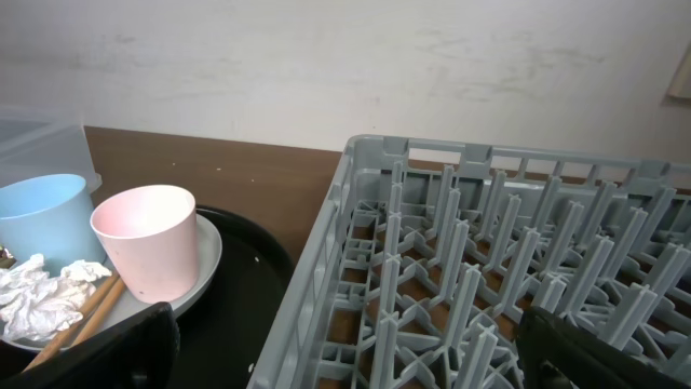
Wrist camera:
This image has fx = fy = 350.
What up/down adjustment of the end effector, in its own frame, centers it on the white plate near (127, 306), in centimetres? It's 14.3 cm down in the gripper's frame.
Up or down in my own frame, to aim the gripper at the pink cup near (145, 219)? Move the gripper down.
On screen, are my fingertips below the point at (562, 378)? No.
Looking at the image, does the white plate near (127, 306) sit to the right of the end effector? No
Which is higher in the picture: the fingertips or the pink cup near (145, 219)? The pink cup near (145, 219) is higher in the picture.
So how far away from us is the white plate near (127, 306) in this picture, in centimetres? 30.2 cm or so.
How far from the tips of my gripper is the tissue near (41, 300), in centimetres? About 30.2 cm.
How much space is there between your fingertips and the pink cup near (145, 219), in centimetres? Roughly 28.3 cm.
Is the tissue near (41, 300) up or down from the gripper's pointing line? Shift down.
